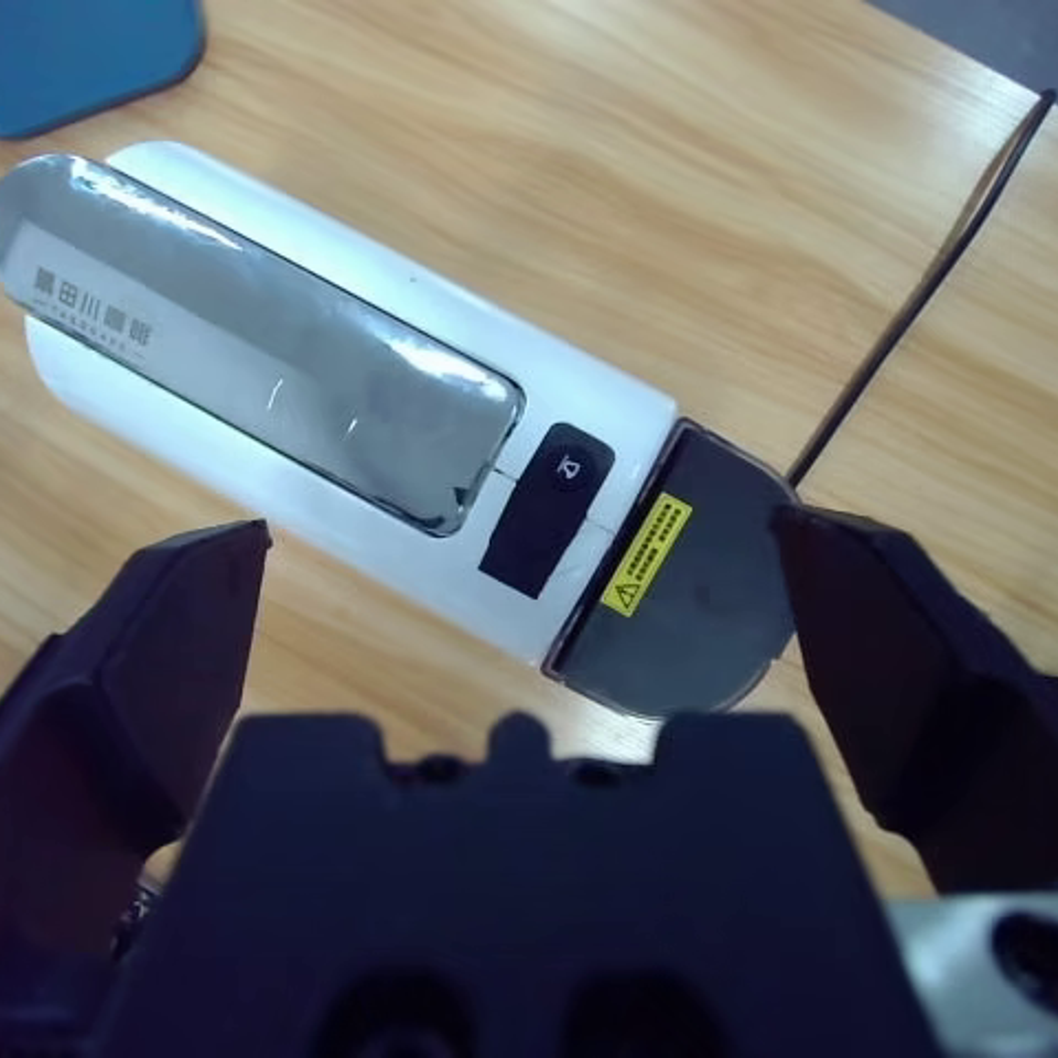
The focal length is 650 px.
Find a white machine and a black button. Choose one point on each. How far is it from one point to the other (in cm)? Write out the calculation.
White machine: pixel (433, 439), depth ≈ 18.6 cm
Black button: pixel (558, 483), depth ≈ 18.6 cm
Difference across the image ≈ 3.8 cm
Depth difference = 18.6 - 18.6 = 0.0 cm
Distance = √(difference across the image² + depth difference²) = √(3.8² + 0.0²) = 3.8 cm
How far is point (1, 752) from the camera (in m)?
0.066
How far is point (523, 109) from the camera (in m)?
0.402
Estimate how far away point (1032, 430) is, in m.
0.381
